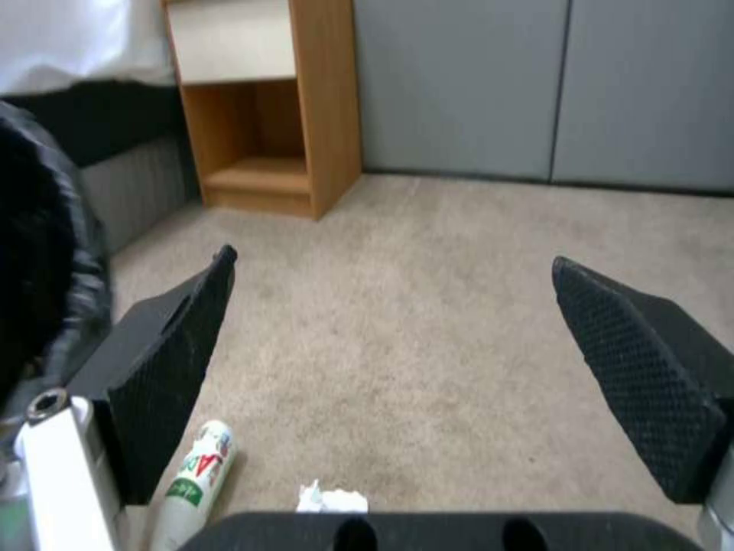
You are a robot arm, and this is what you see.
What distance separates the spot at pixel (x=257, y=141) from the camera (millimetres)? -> 1264
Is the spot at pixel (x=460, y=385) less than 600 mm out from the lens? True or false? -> True
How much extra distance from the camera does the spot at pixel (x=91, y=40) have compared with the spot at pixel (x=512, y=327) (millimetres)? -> 222
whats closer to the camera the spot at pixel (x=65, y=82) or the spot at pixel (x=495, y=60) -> spot at pixel (x=65, y=82)
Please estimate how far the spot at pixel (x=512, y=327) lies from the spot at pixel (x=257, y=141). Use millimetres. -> 990
